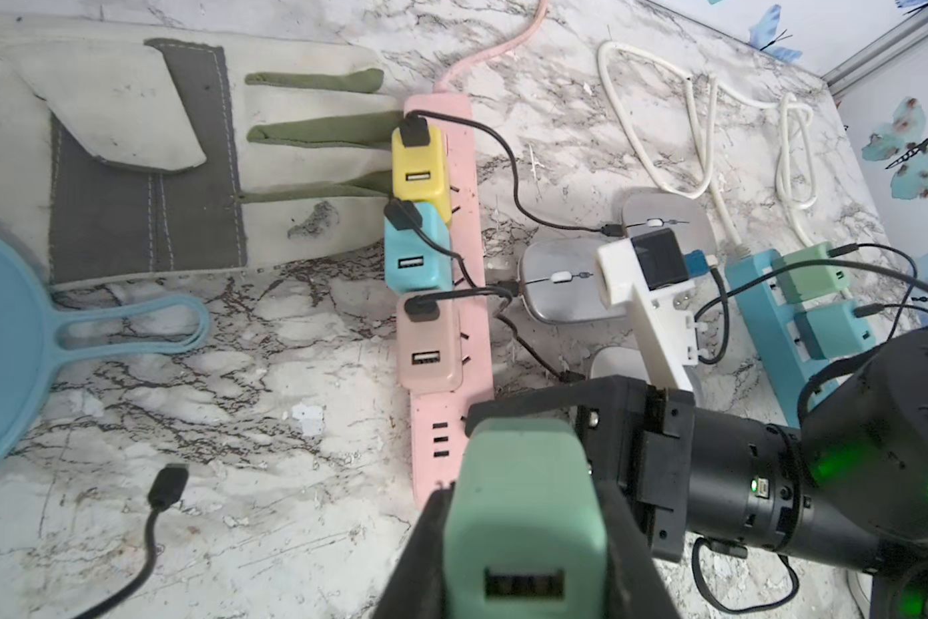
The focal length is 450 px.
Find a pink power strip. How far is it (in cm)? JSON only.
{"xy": [425, 466], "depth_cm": 21.4}
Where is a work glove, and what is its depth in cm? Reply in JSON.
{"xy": [141, 132], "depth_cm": 22.9}
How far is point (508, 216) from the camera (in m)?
0.335
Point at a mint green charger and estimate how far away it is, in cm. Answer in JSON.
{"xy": [523, 535], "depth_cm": 6.7}
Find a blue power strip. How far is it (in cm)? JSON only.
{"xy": [765, 314], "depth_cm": 41.1}
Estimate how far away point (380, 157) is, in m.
0.281
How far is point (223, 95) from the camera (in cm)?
25.7
